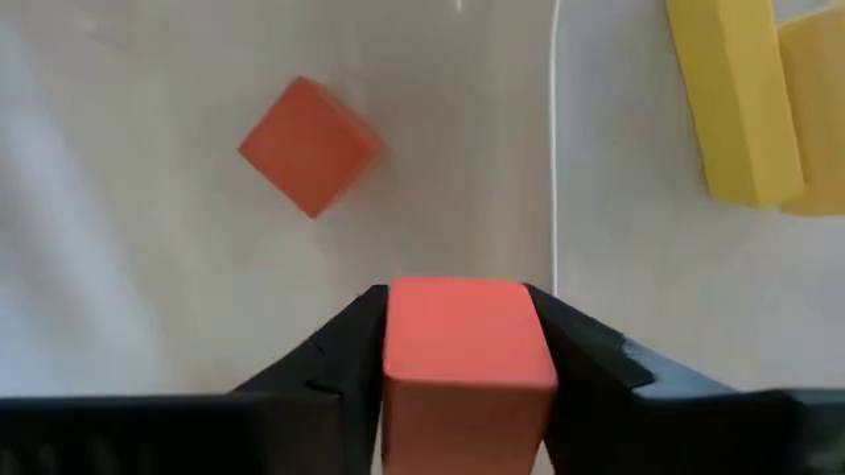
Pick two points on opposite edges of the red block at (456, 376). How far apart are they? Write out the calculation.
Physical size ~ 3.0 cm
Edge pixels: (384, 376), (557, 376)
Apparent size = 557 - 384 = 173 px
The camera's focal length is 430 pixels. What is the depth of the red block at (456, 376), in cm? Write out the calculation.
Distance = focal length * physical size / apparent size = 430 * 3.0 / 173 = 7.5 cm
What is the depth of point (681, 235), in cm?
15.8
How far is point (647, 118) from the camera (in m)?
0.149
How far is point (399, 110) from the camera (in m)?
0.147
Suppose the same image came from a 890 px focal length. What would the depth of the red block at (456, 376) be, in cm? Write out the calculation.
Distance = focal length * physical size / apparent size = 890 * 3.0 / 173 = 15.4 cm
